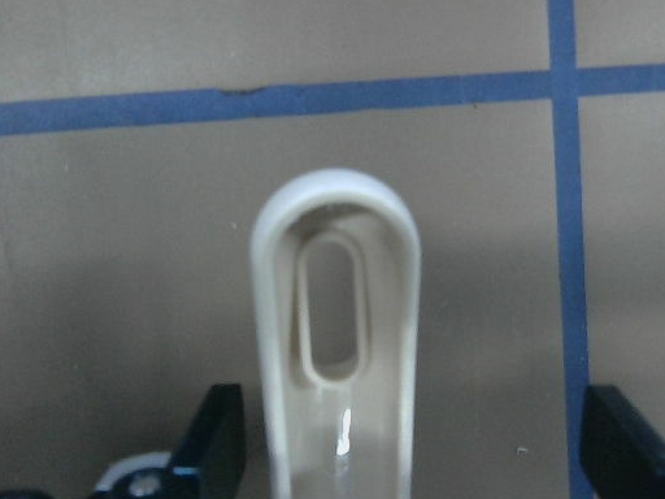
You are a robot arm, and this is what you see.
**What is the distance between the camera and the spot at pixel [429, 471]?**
About 21.0 centimeters

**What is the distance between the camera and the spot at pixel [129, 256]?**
About 19.8 centimeters

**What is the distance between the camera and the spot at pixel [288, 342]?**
About 17.1 centimeters

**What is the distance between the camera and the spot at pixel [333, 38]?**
About 19.9 centimeters

